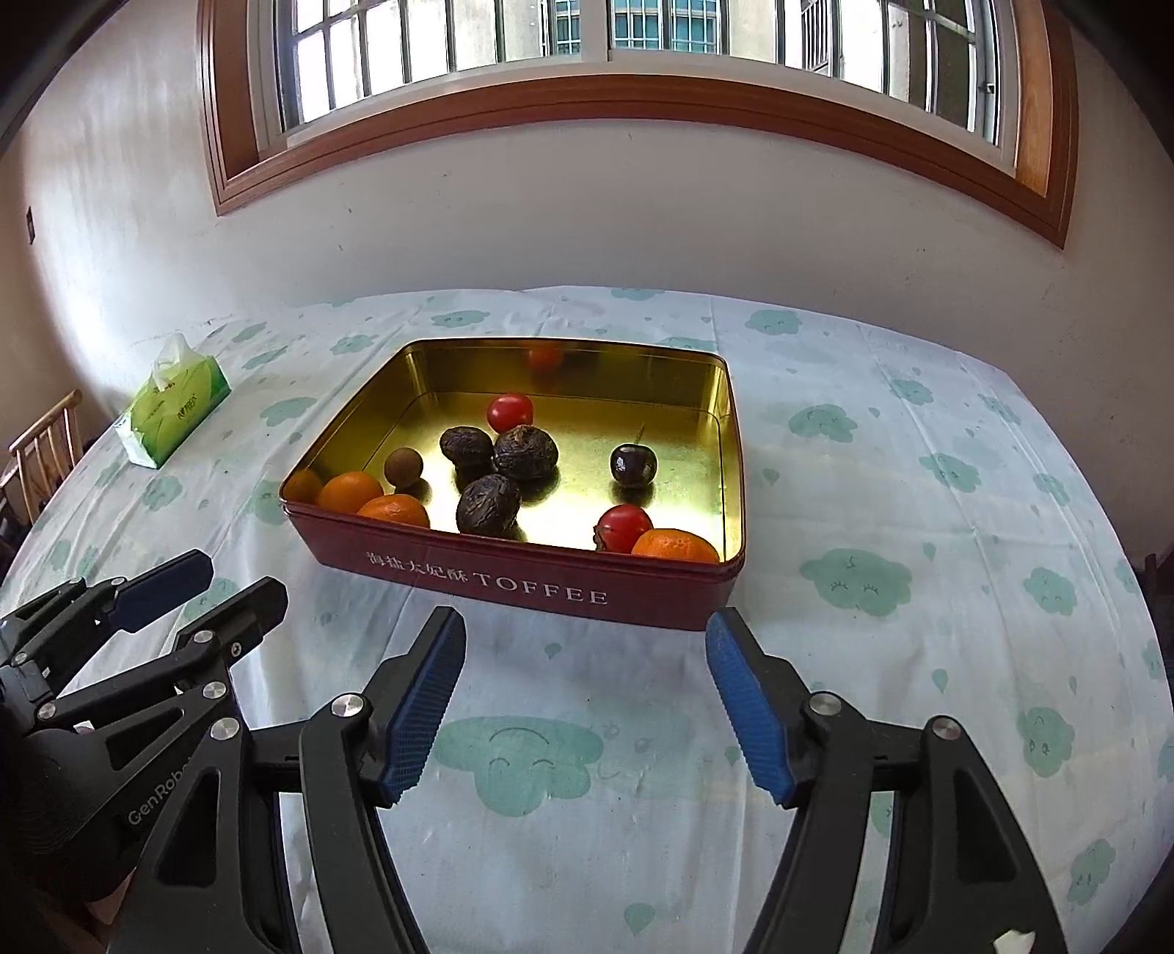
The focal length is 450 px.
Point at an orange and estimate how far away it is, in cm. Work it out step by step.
Location: (670, 544)
Endpoints: (637, 540), (715, 549)
Size in the image = sqrt((715 - 637)^2 + (549 - 540)^2) = 79 px
Real size: about 3.4 cm
Depth = focal length * real size / size in the image = 450 * 3.4 / 79 = 19.4 cm
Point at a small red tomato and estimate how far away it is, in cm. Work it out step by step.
Location: (511, 409)
Endpoints: (487, 418), (532, 405)
Size in the image = sqrt((532 - 487)^2 + (418 - 405)^2) = 47 px
Real size: about 3.1 cm
Depth = focal length * real size / size in the image = 450 * 3.1 / 47 = 29.7 cm
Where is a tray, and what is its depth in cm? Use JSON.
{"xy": [605, 392], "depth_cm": 32.5}
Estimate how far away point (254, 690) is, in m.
0.174
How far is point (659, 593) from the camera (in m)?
0.184
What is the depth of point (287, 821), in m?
0.129
